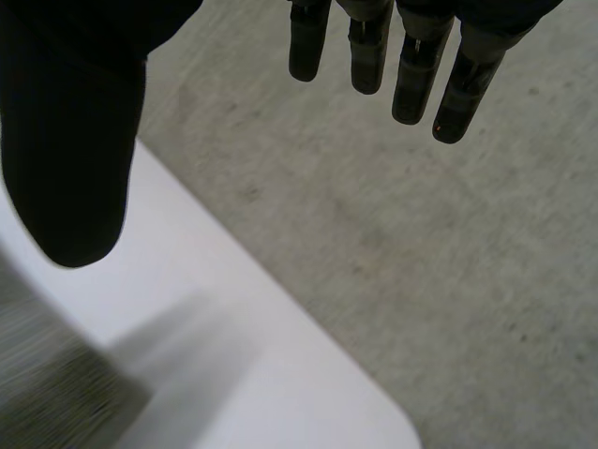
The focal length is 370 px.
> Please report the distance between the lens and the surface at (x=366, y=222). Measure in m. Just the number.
0.552
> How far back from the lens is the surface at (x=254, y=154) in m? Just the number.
0.576
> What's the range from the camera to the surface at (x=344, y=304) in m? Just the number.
0.577
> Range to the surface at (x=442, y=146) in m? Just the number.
0.516
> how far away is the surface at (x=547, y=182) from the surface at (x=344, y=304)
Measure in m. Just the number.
0.329
